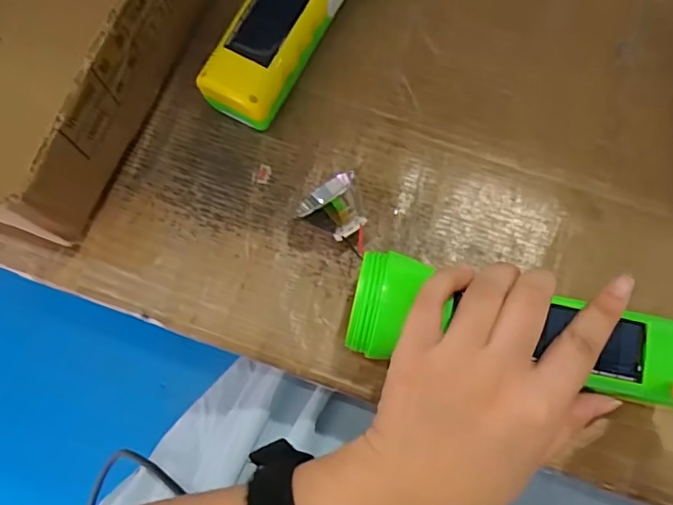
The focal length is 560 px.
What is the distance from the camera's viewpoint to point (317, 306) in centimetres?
30.8

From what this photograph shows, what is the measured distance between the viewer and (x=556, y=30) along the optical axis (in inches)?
13.58

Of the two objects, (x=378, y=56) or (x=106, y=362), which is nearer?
(x=378, y=56)

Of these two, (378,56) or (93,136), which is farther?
(378,56)

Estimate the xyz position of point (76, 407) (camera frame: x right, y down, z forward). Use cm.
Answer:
(-72.7, 43.4, 160.9)

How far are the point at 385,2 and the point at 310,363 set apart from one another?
0.227 metres

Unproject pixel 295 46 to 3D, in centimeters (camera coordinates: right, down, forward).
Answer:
(-2.3, -11.5, 31.5)

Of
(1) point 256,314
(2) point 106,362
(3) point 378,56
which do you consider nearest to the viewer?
(1) point 256,314

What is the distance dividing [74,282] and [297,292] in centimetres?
12.5

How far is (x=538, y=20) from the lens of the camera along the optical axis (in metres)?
0.348

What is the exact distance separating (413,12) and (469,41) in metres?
0.040

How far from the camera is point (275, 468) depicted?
10.43 inches

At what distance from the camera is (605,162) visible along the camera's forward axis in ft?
1.045

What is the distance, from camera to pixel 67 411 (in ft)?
5.208

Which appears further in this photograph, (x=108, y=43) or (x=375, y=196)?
(x=375, y=196)

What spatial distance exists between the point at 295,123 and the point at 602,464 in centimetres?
24.9

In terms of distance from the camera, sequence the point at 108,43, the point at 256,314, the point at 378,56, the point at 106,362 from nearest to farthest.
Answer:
the point at 108,43 < the point at 256,314 < the point at 378,56 < the point at 106,362

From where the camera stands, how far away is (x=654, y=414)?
0.281 metres

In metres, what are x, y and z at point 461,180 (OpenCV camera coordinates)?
(0.072, -0.041, 0.319)

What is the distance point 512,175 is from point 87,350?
4.851ft

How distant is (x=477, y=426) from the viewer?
0.223 metres

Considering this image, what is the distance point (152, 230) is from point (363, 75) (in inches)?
6.10

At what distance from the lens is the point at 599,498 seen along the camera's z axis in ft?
1.157
